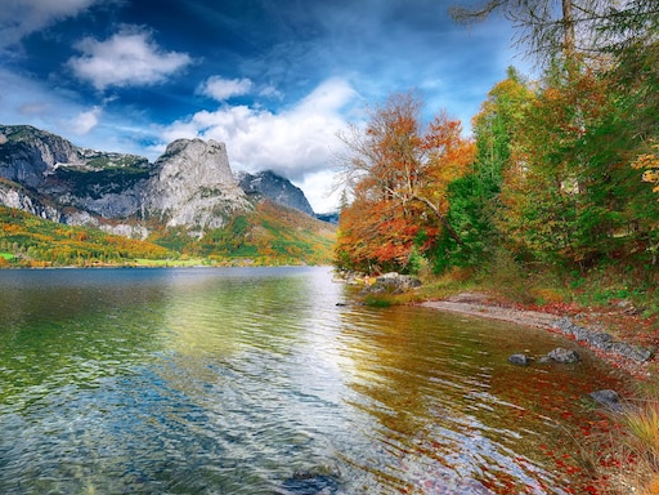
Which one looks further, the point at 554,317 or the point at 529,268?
the point at 529,268

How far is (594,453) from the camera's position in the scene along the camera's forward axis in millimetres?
6740

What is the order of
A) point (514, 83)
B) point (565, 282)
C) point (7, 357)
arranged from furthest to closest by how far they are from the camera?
point (514, 83) > point (565, 282) > point (7, 357)

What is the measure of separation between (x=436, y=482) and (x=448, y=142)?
114 ft

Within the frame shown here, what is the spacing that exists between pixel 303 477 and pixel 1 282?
8559 centimetres

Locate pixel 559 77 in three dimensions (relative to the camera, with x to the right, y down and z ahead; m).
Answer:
(12.80, -9.40, 20.35)

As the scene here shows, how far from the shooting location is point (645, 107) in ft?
36.4

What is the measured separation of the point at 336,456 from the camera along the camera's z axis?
728 cm

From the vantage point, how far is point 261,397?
10818 millimetres

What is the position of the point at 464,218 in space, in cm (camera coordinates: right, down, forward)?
(1160, -247, 3162)

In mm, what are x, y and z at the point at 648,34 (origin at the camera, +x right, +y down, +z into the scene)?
(7254, -4839, 8280)

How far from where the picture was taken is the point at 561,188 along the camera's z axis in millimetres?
23271

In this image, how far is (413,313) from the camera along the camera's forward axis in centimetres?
2581

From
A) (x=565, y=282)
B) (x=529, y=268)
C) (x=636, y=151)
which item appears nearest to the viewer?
(x=636, y=151)

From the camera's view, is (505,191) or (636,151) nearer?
(636,151)

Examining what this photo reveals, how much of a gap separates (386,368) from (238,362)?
583cm

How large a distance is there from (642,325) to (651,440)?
11541 millimetres

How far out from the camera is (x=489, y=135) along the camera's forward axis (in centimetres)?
3440

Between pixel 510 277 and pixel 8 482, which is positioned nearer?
pixel 8 482

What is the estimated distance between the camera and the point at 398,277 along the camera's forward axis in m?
41.0

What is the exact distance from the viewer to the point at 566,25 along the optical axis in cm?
828

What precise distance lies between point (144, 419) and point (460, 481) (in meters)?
7.57

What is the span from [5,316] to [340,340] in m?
26.1
